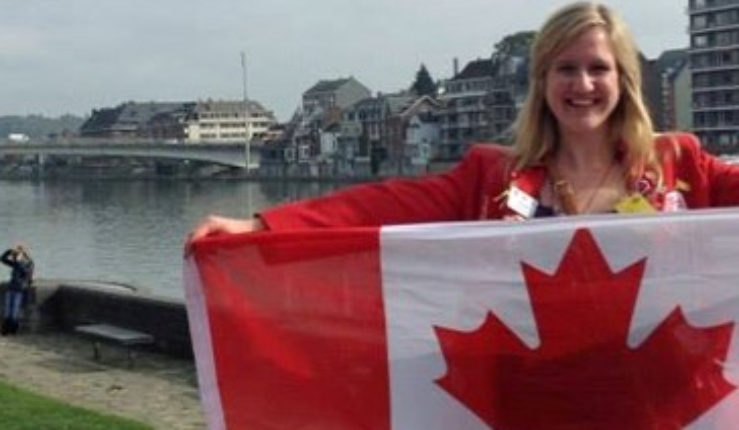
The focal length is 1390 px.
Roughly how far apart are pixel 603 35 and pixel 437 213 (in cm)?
67

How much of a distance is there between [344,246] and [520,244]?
1.60ft

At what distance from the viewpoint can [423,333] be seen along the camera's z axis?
146 inches

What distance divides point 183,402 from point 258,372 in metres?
10.5

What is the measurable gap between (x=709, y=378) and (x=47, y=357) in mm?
16113

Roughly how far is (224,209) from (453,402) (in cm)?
7641

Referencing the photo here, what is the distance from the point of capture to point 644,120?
343 cm

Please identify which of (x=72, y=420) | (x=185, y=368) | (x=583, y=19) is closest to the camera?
(x=583, y=19)

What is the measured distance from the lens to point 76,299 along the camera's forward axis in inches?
853

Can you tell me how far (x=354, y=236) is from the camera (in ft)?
12.2

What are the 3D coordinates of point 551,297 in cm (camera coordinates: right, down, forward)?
(46, 21, 351)

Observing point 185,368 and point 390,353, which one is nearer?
point 390,353

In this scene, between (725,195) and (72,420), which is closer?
(725,195)

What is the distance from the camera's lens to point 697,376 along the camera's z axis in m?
3.46

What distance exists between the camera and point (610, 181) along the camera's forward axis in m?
3.52

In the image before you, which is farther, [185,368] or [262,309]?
[185,368]

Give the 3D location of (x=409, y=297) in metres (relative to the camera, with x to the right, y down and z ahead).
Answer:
(0.11, 0.22, 3.72)

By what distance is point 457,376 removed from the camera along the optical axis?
11.9 feet

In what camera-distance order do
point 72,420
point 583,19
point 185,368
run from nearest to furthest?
point 583,19, point 72,420, point 185,368

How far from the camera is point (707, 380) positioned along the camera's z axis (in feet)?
11.4

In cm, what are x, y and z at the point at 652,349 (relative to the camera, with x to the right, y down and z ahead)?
(70, 33, 342)

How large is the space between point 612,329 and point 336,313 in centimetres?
78

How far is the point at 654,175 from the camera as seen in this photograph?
352cm
